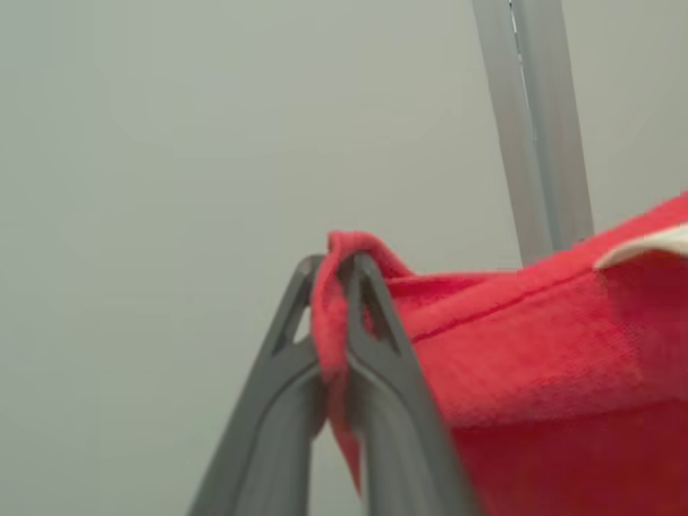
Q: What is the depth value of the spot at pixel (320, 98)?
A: roughly 454 mm
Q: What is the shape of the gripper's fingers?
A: Long and tapered
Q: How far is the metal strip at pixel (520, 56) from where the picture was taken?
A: roughly 477 mm
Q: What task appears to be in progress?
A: Gripping and handling cloth
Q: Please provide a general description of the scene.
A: A dark grey gripper with two fingers holds a folded edge of red fabric, which extends toward the right side of the view. A small piece of white material is visible at the right edge of the fabric. The background is a plain, pale grey-green surface with a metallic-looking strip near the upper right.
